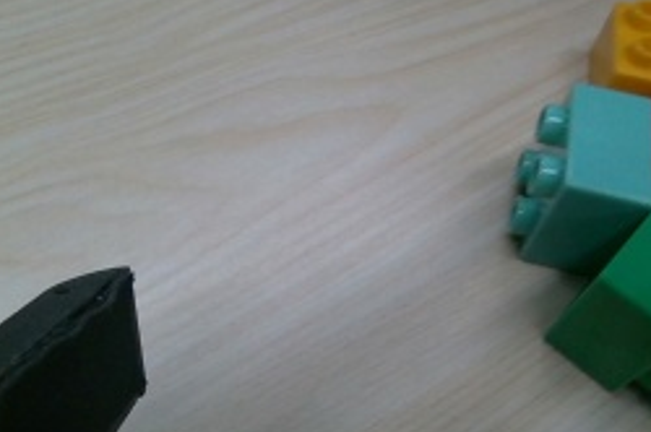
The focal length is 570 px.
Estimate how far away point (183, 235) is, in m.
0.143
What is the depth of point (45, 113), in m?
0.160
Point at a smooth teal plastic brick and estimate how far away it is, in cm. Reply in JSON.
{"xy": [587, 178], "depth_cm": 12.0}
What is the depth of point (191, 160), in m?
0.155
